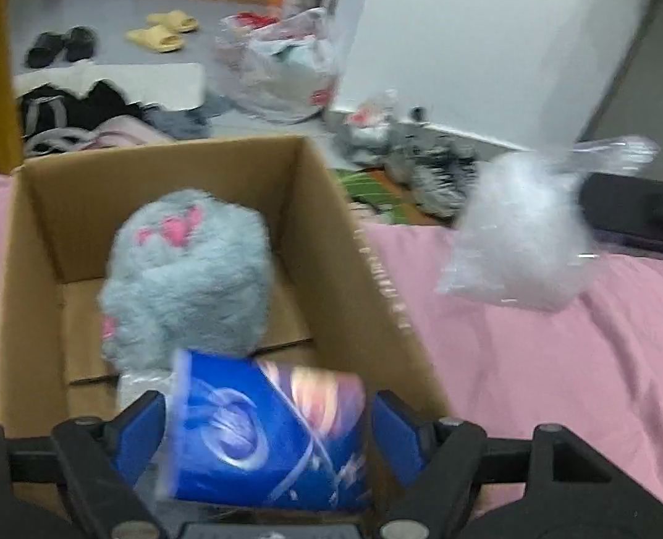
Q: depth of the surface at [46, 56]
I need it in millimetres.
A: 1198 millimetres.
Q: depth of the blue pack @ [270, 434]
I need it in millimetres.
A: 130 millimetres.
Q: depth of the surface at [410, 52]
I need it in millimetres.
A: 1151 millimetres.
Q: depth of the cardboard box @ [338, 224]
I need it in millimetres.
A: 216 millimetres.
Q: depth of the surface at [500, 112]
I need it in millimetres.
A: 1326 millimetres.
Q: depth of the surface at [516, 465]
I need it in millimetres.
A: 92 millimetres.
